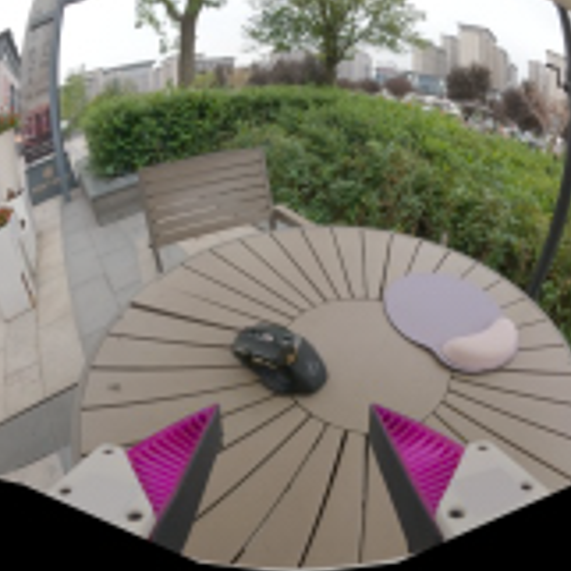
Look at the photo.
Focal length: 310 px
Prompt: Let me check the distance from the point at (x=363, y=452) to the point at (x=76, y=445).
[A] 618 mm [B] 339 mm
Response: [B]

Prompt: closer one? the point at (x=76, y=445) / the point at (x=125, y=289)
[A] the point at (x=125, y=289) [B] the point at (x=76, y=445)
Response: [B]

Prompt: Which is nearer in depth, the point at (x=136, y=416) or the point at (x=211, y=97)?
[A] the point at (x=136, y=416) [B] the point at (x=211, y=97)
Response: [A]

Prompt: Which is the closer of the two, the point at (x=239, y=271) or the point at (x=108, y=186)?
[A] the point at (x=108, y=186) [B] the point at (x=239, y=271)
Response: [B]

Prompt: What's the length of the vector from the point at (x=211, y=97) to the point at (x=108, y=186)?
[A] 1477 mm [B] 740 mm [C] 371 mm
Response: [A]

